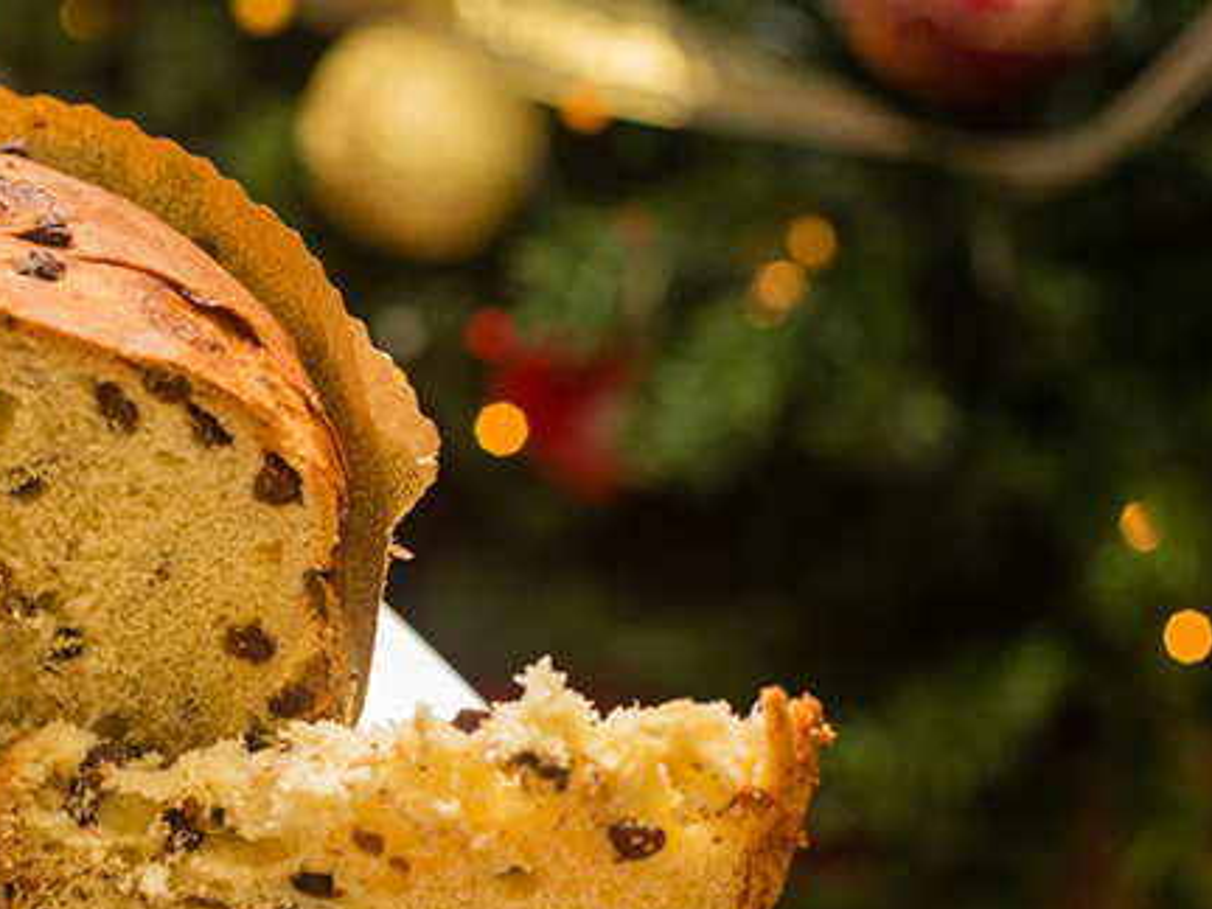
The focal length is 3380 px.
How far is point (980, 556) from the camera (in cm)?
89.5
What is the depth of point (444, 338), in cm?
90.3
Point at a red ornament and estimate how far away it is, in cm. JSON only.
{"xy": [570, 416], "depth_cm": 87.6}
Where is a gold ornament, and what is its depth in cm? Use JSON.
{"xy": [416, 141], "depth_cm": 84.5}
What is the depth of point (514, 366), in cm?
88.4
